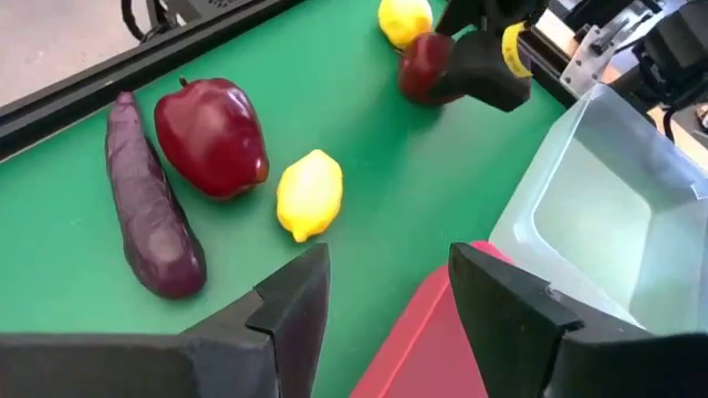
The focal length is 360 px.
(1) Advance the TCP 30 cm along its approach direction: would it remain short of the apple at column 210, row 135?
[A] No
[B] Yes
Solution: [A] No
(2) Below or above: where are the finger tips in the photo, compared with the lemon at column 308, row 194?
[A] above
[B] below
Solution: [B] below
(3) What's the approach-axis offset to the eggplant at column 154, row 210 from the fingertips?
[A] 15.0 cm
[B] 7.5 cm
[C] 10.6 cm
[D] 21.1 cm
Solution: [C] 10.6 cm
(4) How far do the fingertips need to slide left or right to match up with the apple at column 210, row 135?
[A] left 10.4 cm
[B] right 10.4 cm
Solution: [A] left 10.4 cm
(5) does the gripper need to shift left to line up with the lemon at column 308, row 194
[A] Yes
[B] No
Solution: [A] Yes
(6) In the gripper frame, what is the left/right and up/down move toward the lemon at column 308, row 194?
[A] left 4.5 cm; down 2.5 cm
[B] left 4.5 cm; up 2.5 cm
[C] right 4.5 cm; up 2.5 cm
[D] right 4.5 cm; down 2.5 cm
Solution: [A] left 4.5 cm; down 2.5 cm
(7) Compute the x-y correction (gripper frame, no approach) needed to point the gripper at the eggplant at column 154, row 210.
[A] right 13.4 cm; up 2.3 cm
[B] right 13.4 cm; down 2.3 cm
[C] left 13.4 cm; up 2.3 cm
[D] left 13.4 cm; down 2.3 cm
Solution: [D] left 13.4 cm; down 2.3 cm
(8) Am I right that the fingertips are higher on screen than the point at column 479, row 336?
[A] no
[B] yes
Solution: [B] yes
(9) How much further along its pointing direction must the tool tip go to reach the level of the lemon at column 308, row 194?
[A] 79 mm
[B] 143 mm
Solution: [B] 143 mm
